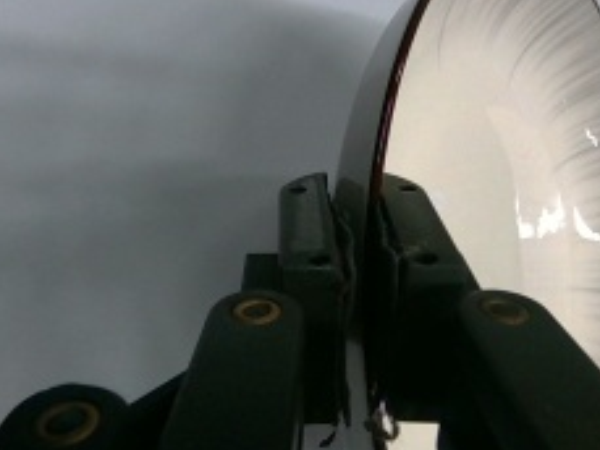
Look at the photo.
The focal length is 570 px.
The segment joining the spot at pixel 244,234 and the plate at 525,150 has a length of 10.3 centimeters.
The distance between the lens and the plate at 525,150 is 20.0 centimeters.
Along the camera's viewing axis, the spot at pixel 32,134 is 16.0 centimeters out.
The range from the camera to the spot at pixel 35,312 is 15.1 centimeters.
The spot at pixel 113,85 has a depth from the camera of 17.7 centimeters.
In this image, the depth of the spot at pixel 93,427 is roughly 5.7 centimeters.
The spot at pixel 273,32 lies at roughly 21.7 centimeters from the camera.
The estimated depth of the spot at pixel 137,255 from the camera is 16.9 centimeters.
